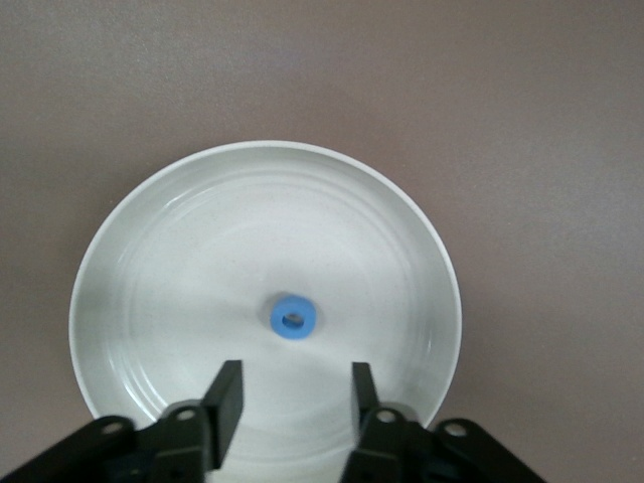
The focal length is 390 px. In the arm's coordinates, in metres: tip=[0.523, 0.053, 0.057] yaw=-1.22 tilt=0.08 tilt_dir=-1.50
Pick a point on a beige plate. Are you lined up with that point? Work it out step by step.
Beige plate: at (151, 262)
Going straight down, the gripper lands at: (296, 338)
Offset right in the image ≈ -0.075 m
Offset up in the image ≈ 0.045 m
Image right, in the arm's axes = (cos(yaw), sin(yaw)) = (cos(-1.22), sin(-1.22)) = (0.344, -0.939)
Image up, in the arm's axes = (-sin(yaw), cos(yaw)) = (0.939, 0.344)
Move = offset right · image right + offset up · image up = -0.075 · (0.344, -0.939) + 0.045 · (0.939, 0.344) = (0.016, 0.086) m
New position = tip + move = (0.523, 0.053) + (0.016, 0.086) = (0.539, 0.139) m
Distance to move = √(0.016² + 0.086²) = 0.087 m
Lined up (within 0.02 m)? 0.087 ≥ 0.02, so no
